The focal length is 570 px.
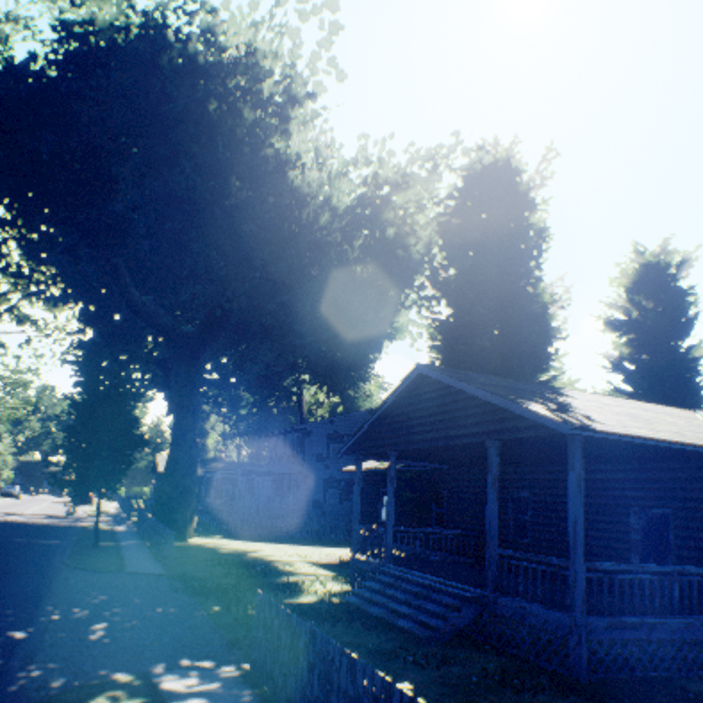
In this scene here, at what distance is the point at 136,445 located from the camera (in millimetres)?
23664

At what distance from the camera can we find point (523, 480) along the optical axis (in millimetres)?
19554

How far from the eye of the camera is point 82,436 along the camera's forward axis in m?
22.5

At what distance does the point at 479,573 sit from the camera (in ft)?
56.6

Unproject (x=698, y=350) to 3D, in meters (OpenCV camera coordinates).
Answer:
(17.66, 0.05, 30.43)

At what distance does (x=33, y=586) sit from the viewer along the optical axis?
46.7ft

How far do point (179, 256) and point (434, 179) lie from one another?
11.3 metres

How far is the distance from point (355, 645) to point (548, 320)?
18.5m

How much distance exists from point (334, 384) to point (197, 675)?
84.1 feet

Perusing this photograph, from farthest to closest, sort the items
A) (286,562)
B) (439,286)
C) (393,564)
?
1. (439,286)
2. (286,562)
3. (393,564)

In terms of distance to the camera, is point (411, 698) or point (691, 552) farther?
point (691, 552)

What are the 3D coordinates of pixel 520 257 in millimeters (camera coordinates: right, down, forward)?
(8086, -4458, 28547)

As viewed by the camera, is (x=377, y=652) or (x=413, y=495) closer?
(x=377, y=652)

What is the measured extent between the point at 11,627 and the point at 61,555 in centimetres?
1176

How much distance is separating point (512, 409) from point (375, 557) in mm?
9856

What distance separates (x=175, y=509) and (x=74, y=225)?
1616 centimetres

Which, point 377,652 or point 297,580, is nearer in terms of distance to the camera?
point 377,652

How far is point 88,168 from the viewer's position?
2486 cm

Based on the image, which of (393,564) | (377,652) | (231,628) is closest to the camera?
(377,652)

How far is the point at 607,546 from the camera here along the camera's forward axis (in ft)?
52.7

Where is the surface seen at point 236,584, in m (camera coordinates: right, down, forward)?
(-3.53, 7.12, 16.84)

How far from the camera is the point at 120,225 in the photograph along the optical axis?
24.7 meters

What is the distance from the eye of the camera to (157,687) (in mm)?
7567
